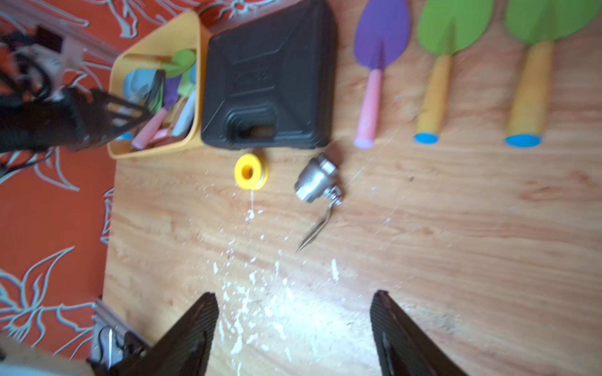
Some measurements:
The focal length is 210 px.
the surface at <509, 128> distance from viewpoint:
21.3 cm.
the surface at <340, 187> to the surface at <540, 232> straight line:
21.3 cm.
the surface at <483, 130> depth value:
24.2 cm.
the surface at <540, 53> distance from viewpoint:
21.4 cm.
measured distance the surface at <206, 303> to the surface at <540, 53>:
35.7 cm.
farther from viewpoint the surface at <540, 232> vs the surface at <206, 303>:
The surface at <540, 232>.
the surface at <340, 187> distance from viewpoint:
31.8 cm.
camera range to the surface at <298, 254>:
34.5 cm.
